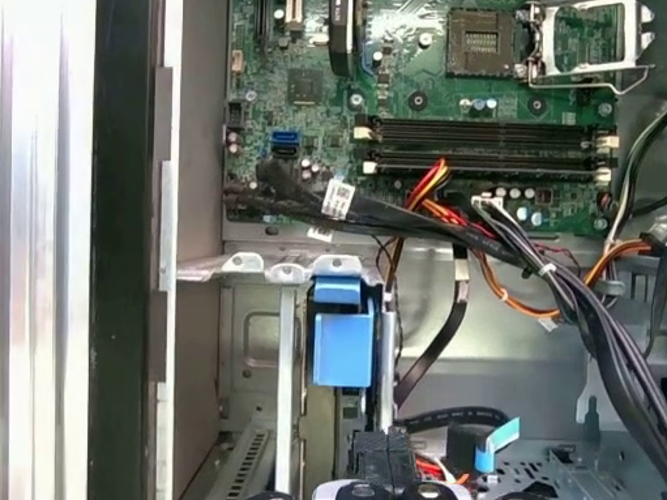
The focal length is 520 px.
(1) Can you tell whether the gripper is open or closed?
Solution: No, too little of the gripper is in view to tell whether it is open or closed.
(2) Camera distance of pixel <330, 469> in cm? Round it.
Solution: Estimated at 20 cm.
(3) Estimate depth: pixel <68, 152>. (in cm) Round it.
Solution: Pixel <68, 152> sits about 35 cm away.
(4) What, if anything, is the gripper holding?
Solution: No object can be seen held in the gripper, which is only partly visible at the bottom edge.
(5) How far does the motherboard at <457, 50> lie from the point of view of this shot in cm? Round it.
Solution: Estimated at 32 cm.
(6) What's the z-distance of pixel <148, 205> from the camera in cm? Round it.
Solution: 17 cm or so.
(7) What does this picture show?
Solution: It shows the inside of an open desktop computer case, with a green circuit board, bundles of cables and a metal frame with a blue plastic latch.
